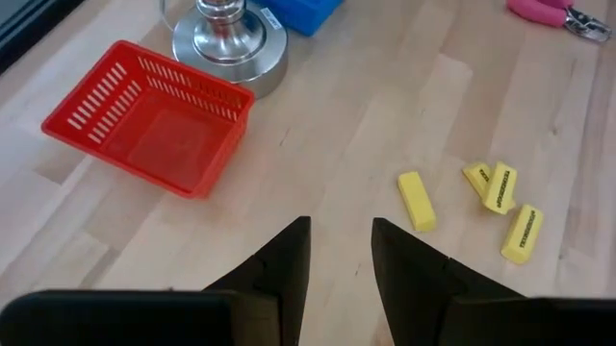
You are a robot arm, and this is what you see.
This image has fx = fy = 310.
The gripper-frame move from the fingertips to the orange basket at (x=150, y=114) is one hundred eighty-five millimetres to the left, three millimetres up and two hundred forty-one millimetres forward.
